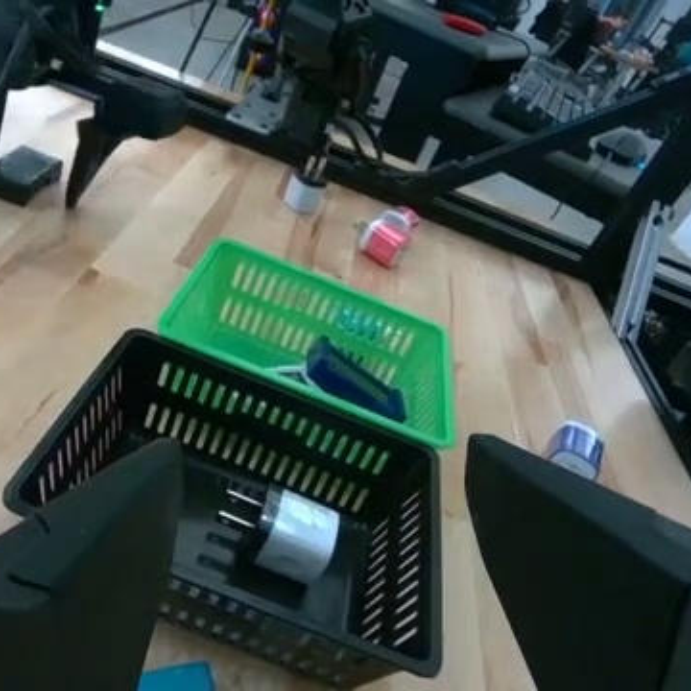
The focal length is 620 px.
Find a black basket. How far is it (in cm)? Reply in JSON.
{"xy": [279, 444], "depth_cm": 29.4}
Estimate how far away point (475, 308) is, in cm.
54.6
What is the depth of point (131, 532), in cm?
8.0
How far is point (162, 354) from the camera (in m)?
0.282
